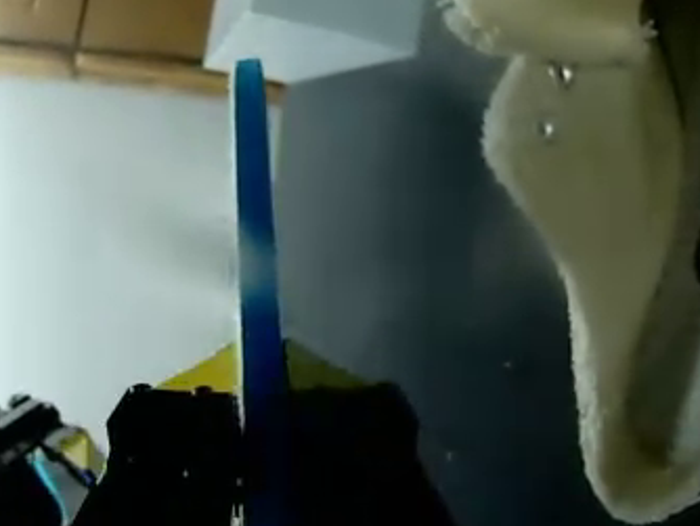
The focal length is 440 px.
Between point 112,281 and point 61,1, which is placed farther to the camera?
point 112,281

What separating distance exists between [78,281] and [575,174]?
1566mm

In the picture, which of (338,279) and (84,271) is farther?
(84,271)

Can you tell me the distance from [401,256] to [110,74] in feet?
4.202

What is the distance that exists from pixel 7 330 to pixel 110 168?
720mm

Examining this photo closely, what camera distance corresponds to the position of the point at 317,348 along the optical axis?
48.8 cm

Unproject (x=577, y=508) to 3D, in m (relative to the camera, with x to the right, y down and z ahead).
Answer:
(0.115, 0.122, 0.172)

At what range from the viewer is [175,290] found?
1478 mm

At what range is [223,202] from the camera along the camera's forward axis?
148.6 cm

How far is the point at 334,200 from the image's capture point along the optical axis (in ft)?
1.552

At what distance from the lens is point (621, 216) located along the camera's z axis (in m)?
0.120

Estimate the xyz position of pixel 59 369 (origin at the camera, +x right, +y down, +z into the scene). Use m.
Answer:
(-1.021, 0.437, 1.339)

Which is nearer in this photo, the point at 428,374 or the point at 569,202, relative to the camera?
the point at 569,202

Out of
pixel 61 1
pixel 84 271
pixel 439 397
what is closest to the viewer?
pixel 439 397

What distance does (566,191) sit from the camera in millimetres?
115

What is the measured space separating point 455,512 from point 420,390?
9.4cm

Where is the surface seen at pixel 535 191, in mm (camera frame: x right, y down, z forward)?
(52, -17, 114)

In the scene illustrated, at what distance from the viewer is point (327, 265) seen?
483mm

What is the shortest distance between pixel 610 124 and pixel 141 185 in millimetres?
1488

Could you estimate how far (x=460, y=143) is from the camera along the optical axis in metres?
0.284

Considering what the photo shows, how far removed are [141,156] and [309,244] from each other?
3.557ft

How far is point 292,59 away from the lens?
44.6 cm

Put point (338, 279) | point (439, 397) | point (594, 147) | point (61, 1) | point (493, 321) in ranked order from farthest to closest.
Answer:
point (61, 1), point (338, 279), point (439, 397), point (493, 321), point (594, 147)
